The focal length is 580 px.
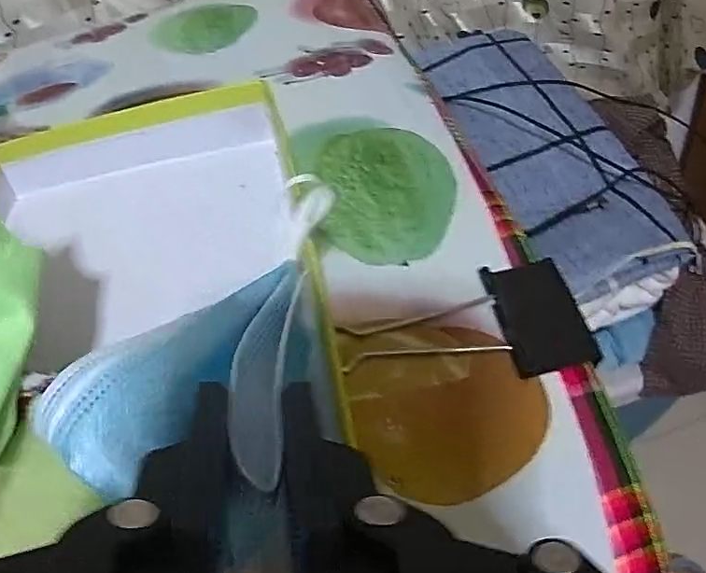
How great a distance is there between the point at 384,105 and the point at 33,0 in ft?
1.568

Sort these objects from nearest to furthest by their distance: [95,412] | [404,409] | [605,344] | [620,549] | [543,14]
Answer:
[95,412]
[620,549]
[404,409]
[605,344]
[543,14]

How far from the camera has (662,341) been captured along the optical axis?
53.8cm

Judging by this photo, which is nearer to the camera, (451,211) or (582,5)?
(451,211)

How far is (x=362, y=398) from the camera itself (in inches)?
7.21

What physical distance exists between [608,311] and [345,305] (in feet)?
1.348

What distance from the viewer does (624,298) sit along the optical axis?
0.526 m

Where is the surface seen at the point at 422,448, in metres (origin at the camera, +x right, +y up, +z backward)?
(0.022, -0.049, -0.169)

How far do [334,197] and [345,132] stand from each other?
5.1 centimetres

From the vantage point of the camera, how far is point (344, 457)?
0.095 metres

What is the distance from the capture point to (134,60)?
376 millimetres

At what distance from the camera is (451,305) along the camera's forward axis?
8.14 inches

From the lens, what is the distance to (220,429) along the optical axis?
10.1 cm

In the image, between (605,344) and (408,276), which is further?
(605,344)

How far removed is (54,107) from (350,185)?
0.763ft

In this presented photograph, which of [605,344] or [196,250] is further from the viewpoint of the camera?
[605,344]

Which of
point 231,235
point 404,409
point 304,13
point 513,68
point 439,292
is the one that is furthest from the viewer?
point 513,68

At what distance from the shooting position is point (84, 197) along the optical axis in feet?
0.850

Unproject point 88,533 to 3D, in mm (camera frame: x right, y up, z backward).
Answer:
(-35, -35, -69)

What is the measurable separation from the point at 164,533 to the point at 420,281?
6.10 inches

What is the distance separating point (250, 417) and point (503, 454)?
0.086 metres

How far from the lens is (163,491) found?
0.083 meters

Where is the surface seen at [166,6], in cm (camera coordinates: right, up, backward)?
(-15.7, 24.8, -44.5)
